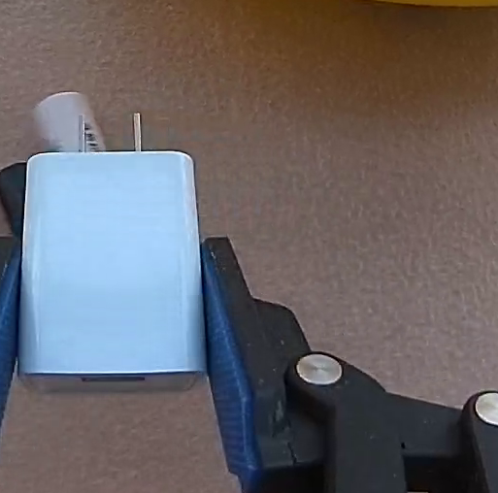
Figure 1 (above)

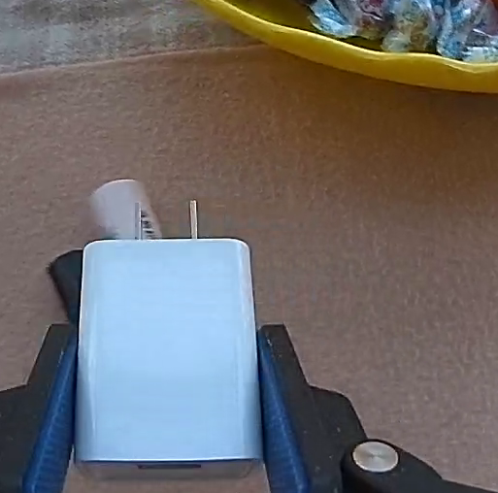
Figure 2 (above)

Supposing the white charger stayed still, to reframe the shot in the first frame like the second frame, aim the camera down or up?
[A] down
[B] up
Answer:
B
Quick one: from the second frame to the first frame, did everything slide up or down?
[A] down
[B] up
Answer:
B
